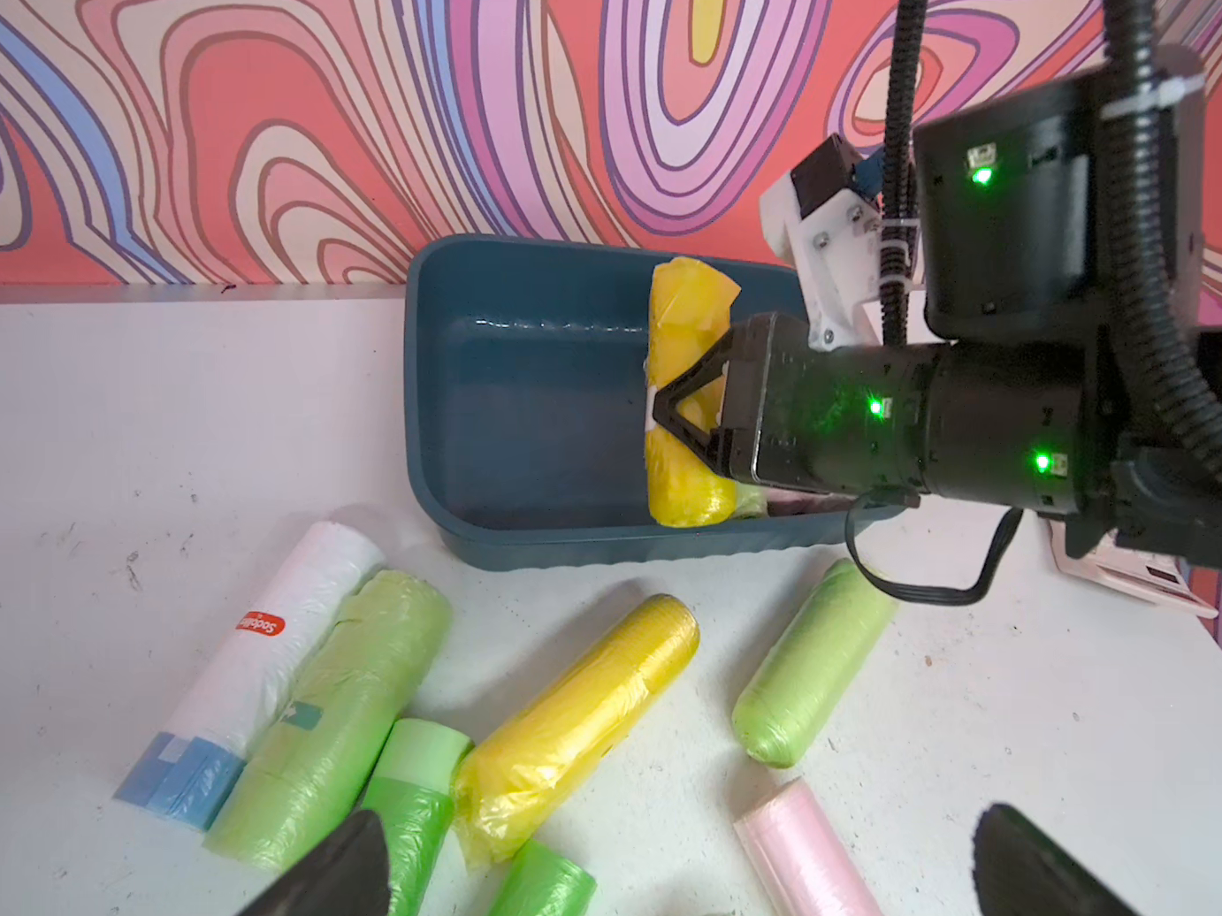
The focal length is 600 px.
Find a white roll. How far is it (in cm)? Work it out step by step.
Position in the image: (263, 649)
Edges: (217, 651), (285, 696)
Apparent span = √((285 − 217)² + (696 − 651)²) = 82 px
Real span ≈ 3.9 cm
Depth = focal length × real span ÷ apparent span = 600 × 3.9 ÷ 82 = 28.5 cm
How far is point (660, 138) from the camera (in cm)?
50.6
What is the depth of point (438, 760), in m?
0.287
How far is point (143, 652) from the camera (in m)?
0.313
